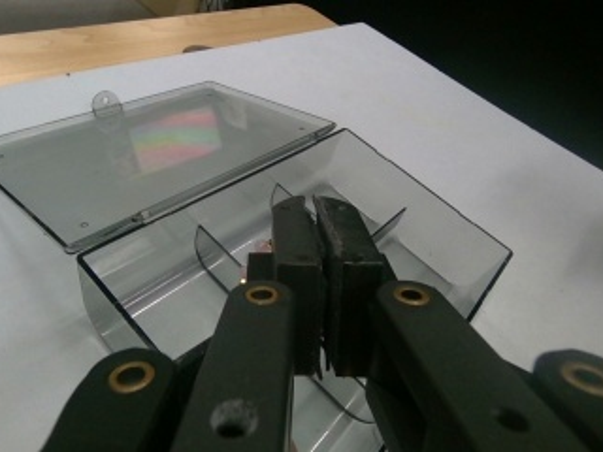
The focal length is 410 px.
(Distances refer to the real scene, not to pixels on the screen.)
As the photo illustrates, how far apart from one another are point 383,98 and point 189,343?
0.323 metres

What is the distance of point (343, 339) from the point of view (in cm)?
8.1

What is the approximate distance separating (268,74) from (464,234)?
0.770 ft

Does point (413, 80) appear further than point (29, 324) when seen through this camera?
Yes

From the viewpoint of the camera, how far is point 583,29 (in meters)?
0.748

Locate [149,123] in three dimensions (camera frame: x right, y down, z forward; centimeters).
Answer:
(-10.5, -7.1, 27.6)

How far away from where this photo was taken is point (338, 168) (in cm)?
28.0

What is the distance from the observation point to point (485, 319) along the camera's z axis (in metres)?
0.257

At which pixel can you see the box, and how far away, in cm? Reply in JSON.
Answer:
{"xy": [434, 226], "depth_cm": 25.4}

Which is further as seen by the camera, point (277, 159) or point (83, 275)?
point (277, 159)

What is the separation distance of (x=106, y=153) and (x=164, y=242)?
94mm

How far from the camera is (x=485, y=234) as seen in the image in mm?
235

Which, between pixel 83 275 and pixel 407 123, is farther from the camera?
pixel 407 123

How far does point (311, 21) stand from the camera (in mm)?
552

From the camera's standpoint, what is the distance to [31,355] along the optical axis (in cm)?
15.8

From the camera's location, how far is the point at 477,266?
24.7 centimetres

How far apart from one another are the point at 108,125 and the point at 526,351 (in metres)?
0.296

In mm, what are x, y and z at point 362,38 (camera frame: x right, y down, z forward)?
(73, -229, 504)
